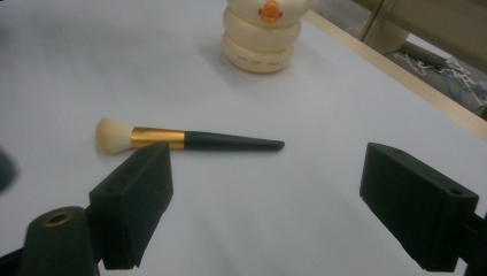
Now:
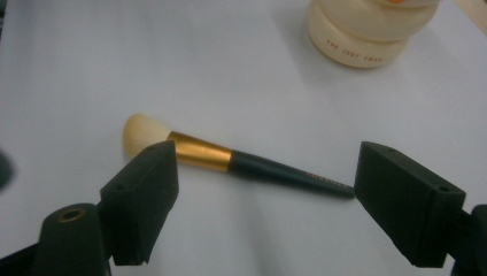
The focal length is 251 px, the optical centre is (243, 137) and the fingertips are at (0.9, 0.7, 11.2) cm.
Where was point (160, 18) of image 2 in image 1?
[107, 58]
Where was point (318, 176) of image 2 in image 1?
[255, 138]
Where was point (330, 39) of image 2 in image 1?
[240, 56]
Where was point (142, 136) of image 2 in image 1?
[114, 135]
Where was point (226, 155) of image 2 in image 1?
[181, 135]
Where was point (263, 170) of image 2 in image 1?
[213, 141]
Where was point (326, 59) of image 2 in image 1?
[242, 70]
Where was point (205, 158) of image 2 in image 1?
[164, 139]
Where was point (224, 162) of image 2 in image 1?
[180, 140]
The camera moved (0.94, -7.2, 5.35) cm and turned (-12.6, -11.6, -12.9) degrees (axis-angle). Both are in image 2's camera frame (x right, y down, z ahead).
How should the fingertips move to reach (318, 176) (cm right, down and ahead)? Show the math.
Same point in image 1: (255, 138)
Lens distortion: small
Corrected for the turn = (255, 138) rotated by (12.6, 11.6, 12.9) degrees = (314, 90)
Parallax in y = 90 - 176 = -86 px
Pixels from centre = 90 - 137 = -47 px
Depth = (focal length · move down - pixels from centre · move ahead) / parallax = (251 · (-7.2) - (-47) · 5.35) / (-86) = (-1807.2 - (-251.45)) / (-86) = -1555.75 / (-86) = 18.1 cm
Right of the camera = (x - centre x) · depth / focal length = (318 - 243) · 18.1 / 251 = 5.4 cm
Down from the camera = (y - centre y) · depth / focal length = (176 - 137) · 18.1 / 251 = 2.8 cm
Offset = (right, down, depth) - fingertips = (5.4, 2.8, 18.1) - (0.9, 0.7, 11.2) = (4.5, 2.1, 6.9) cm
Between the fingers? no
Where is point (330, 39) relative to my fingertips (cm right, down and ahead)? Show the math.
Same point in image 1: (240, 56)
Lens distortion: small
Corrected for the turn = (240, 56) rotated by (12.6, 11.6, 12.9) degrees = (321, -6)
Parallax in y = -6 - 39 = -45 px
Pixels from centre = -6 - 137 = -143 px
Depth = (focal length · move down - pixels from centre · move ahead) / parallax = (251 · (-7.2) - (-143) · 5.35) / (-45) = (-1807.2 - (-765.05)) / (-45) = -1042.15 / (-45) = 23.2 cm
Right of the camera = (x - centre x) · depth / focal length = (330 - 243) · 23.2 / 251 = 8.0 cm
Down from the camera = (y - centre y) · depth / focal length = (39 - 137) · 23.2 / 251 = -9.1 cm
Offset = (right, down, depth) - fingertips = (8.0, -9.1, 23.2) - (0.9, 0.7, 11.2) = (7.1, -9.8, 12.0) cm
Between the fingers? no
